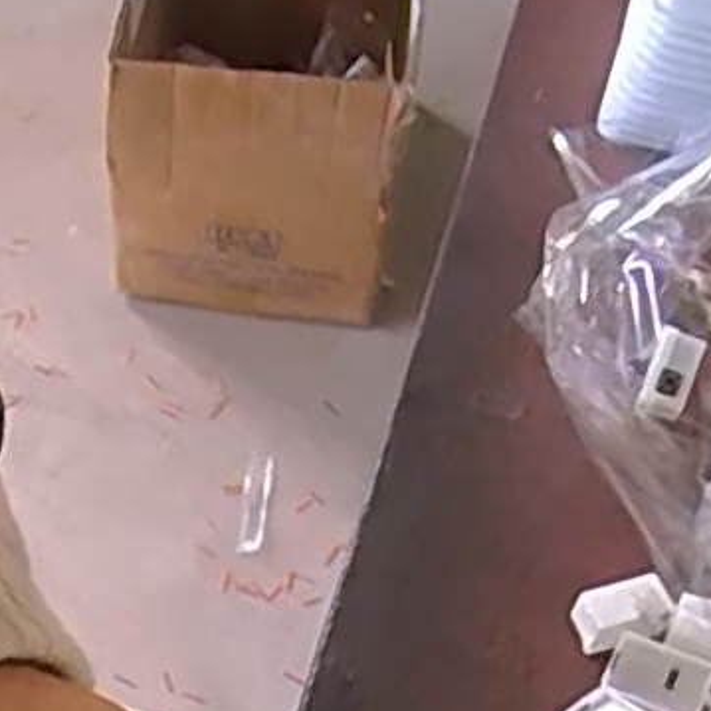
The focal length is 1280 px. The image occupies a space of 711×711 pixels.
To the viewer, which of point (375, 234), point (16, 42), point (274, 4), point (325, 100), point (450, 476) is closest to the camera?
point (450, 476)

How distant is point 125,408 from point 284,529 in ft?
0.687

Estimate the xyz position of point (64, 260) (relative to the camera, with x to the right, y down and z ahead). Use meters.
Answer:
(-0.322, -0.106, 1.394)

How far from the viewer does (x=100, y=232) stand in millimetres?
1417

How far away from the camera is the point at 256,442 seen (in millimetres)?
1250

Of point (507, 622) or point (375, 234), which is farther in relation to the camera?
point (375, 234)

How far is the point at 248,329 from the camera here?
134.4 centimetres

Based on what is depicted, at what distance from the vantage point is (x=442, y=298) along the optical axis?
1.533ft

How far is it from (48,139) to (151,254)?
30.5 cm

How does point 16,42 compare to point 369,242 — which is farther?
point 16,42

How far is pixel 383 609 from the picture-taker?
0.385 metres

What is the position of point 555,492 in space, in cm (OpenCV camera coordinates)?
(6.3, 4.4, 41.8)

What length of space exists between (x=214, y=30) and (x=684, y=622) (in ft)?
3.992

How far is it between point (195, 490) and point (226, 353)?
0.175 meters

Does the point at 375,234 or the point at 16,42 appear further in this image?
the point at 16,42

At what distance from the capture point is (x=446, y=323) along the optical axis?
463mm

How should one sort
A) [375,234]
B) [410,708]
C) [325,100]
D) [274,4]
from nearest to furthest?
[410,708]
[325,100]
[375,234]
[274,4]

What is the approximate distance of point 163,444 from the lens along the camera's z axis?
49.00 inches

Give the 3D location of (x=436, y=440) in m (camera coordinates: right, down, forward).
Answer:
(0.026, 0.028, 0.423)

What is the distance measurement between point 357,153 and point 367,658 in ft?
2.729

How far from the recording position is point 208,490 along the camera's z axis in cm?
121.5

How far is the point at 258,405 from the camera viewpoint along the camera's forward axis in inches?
50.66

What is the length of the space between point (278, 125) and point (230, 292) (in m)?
0.218
